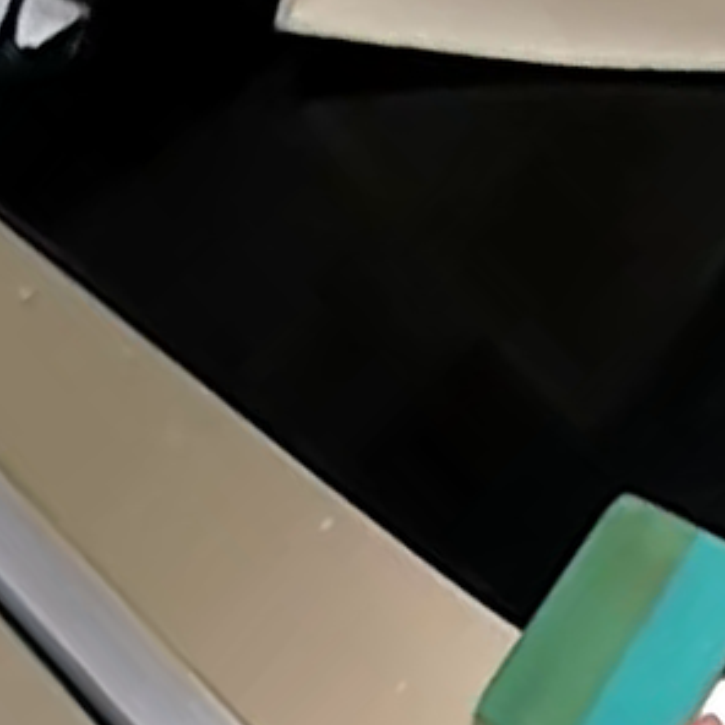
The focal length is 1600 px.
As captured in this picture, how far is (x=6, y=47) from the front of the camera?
1.387 meters

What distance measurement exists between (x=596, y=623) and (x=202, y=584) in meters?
0.237

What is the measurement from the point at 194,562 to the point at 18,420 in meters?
0.116

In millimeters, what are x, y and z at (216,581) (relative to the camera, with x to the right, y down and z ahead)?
(-72, 108, 810)

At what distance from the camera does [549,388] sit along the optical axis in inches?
43.35

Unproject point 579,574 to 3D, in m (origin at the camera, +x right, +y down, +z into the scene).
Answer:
(0.090, 0.087, 0.673)

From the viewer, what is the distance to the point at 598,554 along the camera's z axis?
0.674 metres

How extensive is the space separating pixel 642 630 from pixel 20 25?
92.8 centimetres

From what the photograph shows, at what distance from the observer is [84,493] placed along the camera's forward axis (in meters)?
0.832

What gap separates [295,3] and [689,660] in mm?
431

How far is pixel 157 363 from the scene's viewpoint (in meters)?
0.791

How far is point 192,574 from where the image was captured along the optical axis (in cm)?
81.8

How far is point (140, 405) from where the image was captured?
79.9cm

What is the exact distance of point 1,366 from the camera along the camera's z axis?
2.701 ft

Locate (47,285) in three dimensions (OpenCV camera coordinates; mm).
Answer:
(-160, -39, 818)

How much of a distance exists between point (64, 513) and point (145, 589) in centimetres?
5.7

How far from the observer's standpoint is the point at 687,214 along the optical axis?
1032 millimetres

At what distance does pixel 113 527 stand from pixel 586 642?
0.924ft
